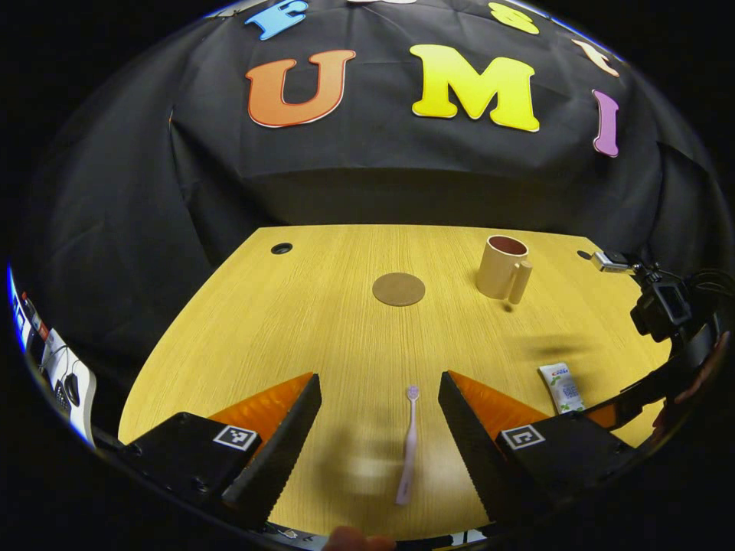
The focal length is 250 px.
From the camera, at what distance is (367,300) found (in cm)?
41.5

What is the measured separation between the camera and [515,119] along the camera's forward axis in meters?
0.458

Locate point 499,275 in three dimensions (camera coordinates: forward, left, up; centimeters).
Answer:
(37.3, -22.3, 0.0)

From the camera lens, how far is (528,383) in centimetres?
23.9

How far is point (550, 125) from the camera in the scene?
0.435 meters

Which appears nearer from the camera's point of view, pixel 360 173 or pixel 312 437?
pixel 312 437

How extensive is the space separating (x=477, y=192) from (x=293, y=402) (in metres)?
0.721

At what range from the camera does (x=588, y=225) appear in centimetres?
62.3

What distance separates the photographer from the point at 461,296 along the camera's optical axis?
1.358 ft

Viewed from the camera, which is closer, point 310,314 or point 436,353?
point 436,353

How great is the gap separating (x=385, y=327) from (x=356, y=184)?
18.79 inches

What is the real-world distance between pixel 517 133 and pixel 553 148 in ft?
0.462

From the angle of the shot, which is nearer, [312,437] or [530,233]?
[312,437]

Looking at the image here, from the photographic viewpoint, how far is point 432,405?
0.779ft

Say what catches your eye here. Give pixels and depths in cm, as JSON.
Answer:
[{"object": "cup", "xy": [502, 267], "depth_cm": 36.2}, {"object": "coaster", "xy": [397, 290], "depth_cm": 43.5}, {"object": "bench", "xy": [265, 321], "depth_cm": 37.1}, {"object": "toothbrush", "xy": [409, 448], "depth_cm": 19.1}]

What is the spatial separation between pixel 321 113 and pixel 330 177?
8.70 inches

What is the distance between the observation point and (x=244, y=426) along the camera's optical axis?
7.8cm

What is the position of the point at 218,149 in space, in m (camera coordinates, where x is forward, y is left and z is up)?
(0.555, 0.465, 0.437)
